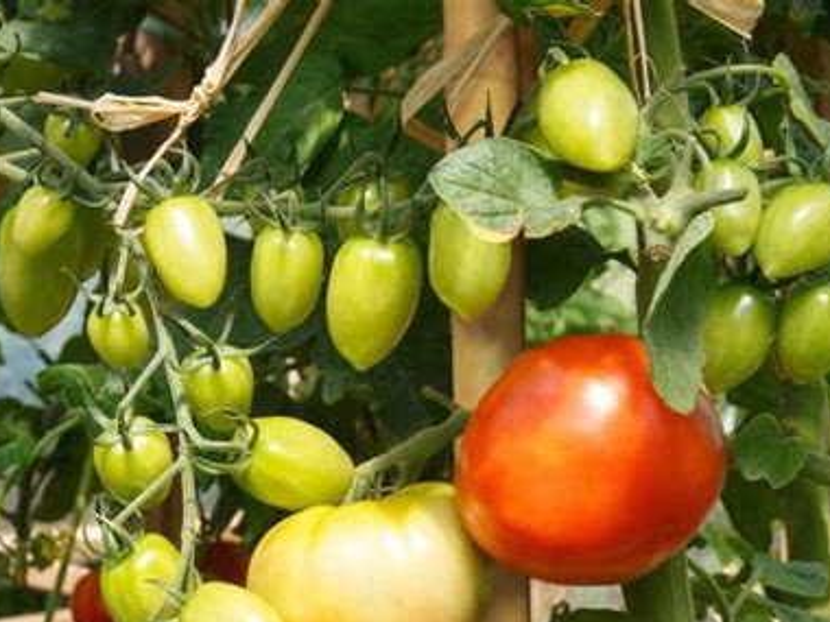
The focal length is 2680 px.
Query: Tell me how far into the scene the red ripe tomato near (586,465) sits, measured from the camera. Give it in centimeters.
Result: 71.4 cm, roughly.
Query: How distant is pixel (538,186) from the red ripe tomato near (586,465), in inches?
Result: approx 3.0 in
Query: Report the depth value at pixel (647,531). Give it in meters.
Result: About 0.718 m from the camera.
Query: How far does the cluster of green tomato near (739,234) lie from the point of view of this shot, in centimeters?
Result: 72.0 cm, roughly.
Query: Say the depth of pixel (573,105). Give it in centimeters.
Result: The depth is 69.7 cm.
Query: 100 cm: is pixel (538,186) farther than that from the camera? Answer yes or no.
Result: No.
